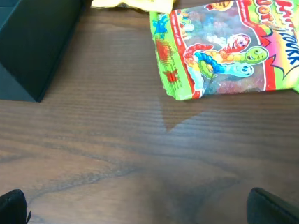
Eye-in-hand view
How far forward is the green gummy packet at 246,49, measured from the fingertips along where the gripper points in mm? Answer in a sentence.

The forward distance from the fingertips along the tool axis to the green gummy packet at 246,49 is 147 millimeters.

For the green gummy packet at 246,49, what's the left/right correction for the gripper in mm? Answer in a sentence.

Centering the tool tip on the green gummy packet at 246,49 calls for a sideways translation of 104 millimeters right.

